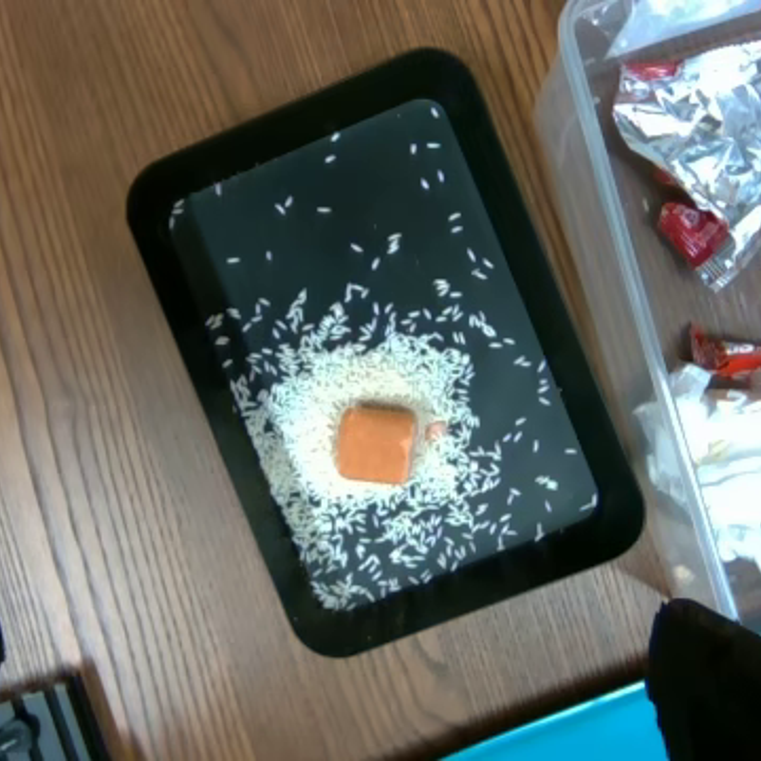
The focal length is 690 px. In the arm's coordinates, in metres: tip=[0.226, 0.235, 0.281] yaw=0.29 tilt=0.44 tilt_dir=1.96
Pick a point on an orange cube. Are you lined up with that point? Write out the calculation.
Orange cube: pixel (377, 432)
Going straight down, the gripper lands at: (345, 439)
Error right in the image ≈ 0.017 m
Error up in the image ≈ 0.004 m
Image right, in the arm's axes = (cos(yaw), sin(yaw)) = (cos(0.29), sin(0.29)) = (0.958, 0.286)
Image up, in the arm's axes = (-sin(yaw), cos(yaw)) = (-0.286, 0.958)
Move = error right × image right + error up × image up = 0.017 × (0.958, 0.286) + 0.004 × (-0.286, 0.958) = (0.015, 0.009) m
New position = tip + move = (0.226, 0.235) + (0.015, 0.009) = (0.241, 0.244) m
Length of the move = √(0.015² + 0.009²) = 0.017 m
Lined up (within 0.02 m)? 0.017 < 0.02, so yes
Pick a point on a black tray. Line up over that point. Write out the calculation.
Black tray: pixel (423, 75)
Going straight down, the gripper lands at: (345, 439)
Error right in the image ≈ 0.039 m
Error up in the image ≈ 0.195 m
Image right, in the arm's axes = (cos(yaw), sin(yaw)) = (cos(0.29), sin(0.29)) = (0.958, 0.286)
Image up, in the arm's axes = (-sin(yaw), cos(yaw)) = (-0.286, 0.958)
Move = error right × image right + error up × image up = 0.039 × (0.958, 0.286) + 0.195 × (-0.286, 0.958) = (-0.018, 0.198) m
New position = tip + move = (0.226, 0.235) + (-0.018, 0.198) = (0.208, 0.433) m
Length of the move = √((-0.018)² + 0.198²) = 0.199 m
Lined up before moving (within 0.02 m)? 0.199 ≥ 0.02, so no
